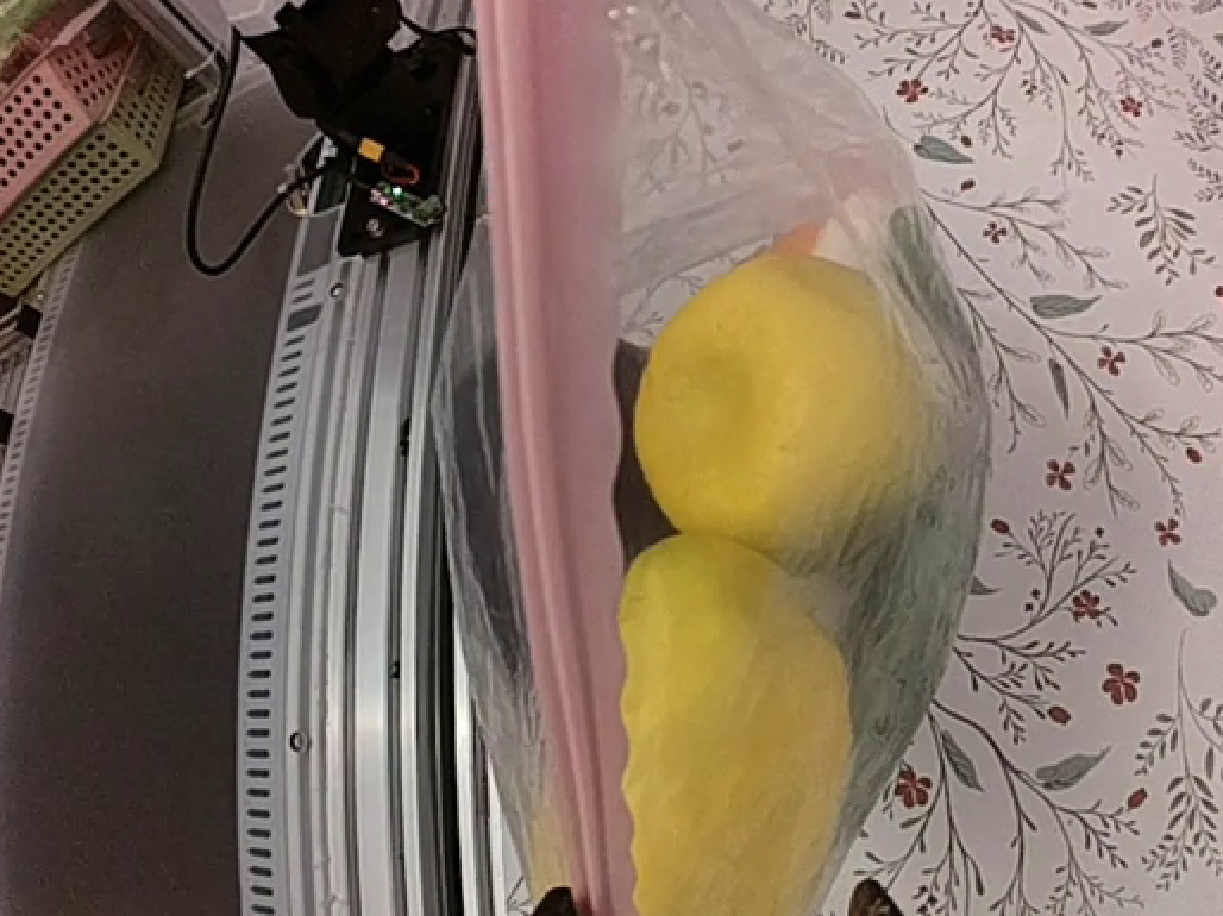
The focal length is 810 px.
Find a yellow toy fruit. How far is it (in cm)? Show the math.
Pixel: (779, 412)
Endpoints: (650, 364), (919, 446)
Span in the image = sqrt((919 - 650)^2 + (446 - 364)^2) = 281 px
True span ≈ 6.2 cm
Depth = focal length * true span / span in the image = 810 * 6.2 / 281 = 17.9 cm
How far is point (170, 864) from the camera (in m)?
0.383
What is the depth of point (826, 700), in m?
0.164
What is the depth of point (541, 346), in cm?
7.8
